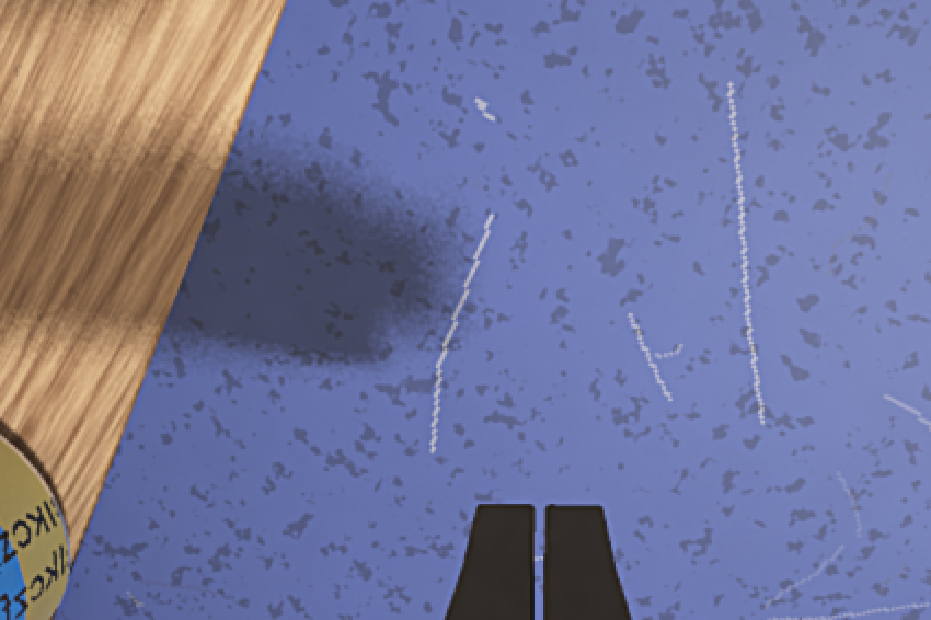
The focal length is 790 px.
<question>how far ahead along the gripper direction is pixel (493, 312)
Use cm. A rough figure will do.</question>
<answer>About 7 centimeters</answer>
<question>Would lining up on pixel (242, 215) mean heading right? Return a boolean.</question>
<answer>False</answer>
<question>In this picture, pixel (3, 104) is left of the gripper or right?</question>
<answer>Left</answer>
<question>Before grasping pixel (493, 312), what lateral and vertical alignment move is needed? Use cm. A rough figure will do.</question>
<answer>Left 1 centimeter, then up 1 centimeter</answer>
